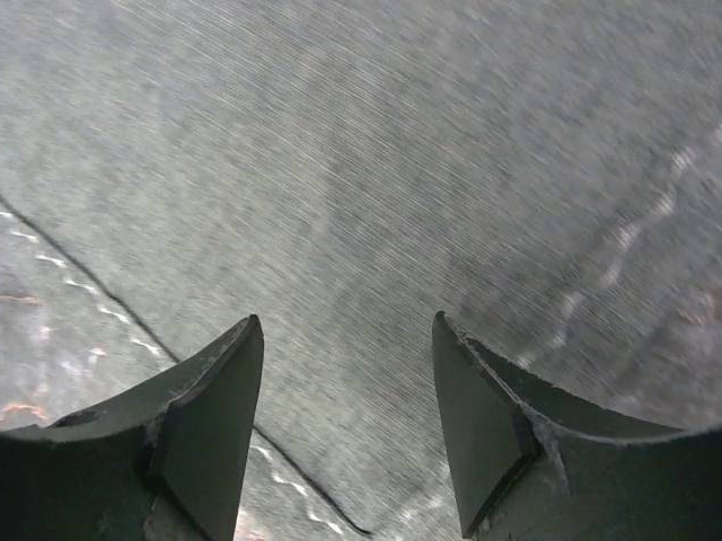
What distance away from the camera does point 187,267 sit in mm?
203

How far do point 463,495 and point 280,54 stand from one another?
0.153 meters

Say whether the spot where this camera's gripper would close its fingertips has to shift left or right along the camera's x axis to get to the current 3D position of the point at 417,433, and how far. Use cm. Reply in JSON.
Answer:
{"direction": "right", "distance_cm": 2.4}

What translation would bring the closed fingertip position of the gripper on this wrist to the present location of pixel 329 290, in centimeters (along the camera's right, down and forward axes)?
(-0.7, -1.0, 2.7)

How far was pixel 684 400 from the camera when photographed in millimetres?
135

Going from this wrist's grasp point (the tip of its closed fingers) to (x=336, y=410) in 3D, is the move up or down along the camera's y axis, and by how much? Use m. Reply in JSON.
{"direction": "down", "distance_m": 0.035}

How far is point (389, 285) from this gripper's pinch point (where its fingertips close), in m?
0.026

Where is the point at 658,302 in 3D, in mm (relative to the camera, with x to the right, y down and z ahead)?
(82, 9, 135)

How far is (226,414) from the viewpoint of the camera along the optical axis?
10.5 cm

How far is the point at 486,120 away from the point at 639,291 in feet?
0.216

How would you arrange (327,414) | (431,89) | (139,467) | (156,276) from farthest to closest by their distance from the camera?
(156,276), (327,414), (431,89), (139,467)

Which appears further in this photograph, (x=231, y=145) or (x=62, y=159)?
(x=62, y=159)

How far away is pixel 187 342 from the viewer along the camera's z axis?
0.207 meters

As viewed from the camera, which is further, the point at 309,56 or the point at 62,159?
the point at 62,159

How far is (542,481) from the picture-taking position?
0.214 ft

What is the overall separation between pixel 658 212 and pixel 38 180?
26.2cm

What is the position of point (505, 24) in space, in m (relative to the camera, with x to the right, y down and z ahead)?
(0.043, -0.072, 0.144)

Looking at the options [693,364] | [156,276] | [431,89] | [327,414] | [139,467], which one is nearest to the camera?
[139,467]

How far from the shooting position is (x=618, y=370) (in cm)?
14.1

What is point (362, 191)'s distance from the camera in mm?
167

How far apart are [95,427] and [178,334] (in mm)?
148

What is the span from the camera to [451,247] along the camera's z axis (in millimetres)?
157

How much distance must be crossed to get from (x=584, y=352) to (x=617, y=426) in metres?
0.083

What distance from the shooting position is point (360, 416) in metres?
0.177

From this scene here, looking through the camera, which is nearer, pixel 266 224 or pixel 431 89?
pixel 431 89

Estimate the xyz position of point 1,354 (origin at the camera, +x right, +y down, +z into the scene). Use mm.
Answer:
(-200, 47, 265)

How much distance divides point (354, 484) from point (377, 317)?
0.212 feet
